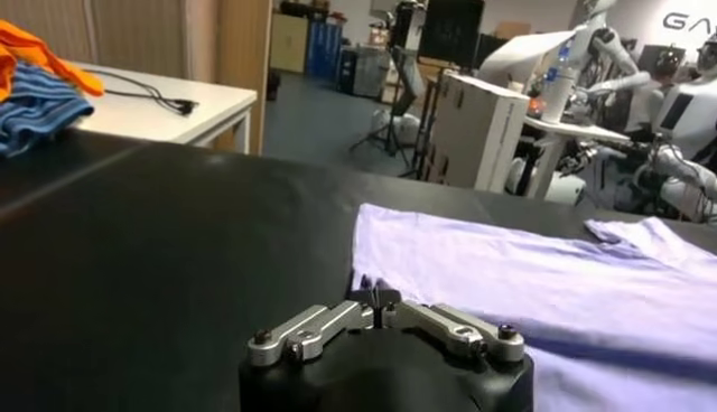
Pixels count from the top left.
Input: what is distance of pixel (611, 41) to the camera
Answer in m. Digits only.
Output: 2.26
Input: Pixel (551, 99) — depth (m)? Digits only.
Output: 1.32
Input: what's the gap in depth from pixel (210, 267) to pixel (273, 150)
Answer in m. Digits only.
Output: 2.74
Input: What's the depth to pixel (221, 16) (m)? Digits only.
Output: 1.98
Input: depth of pixel (689, 367)
Answer in m. Digits only.
Output: 0.28
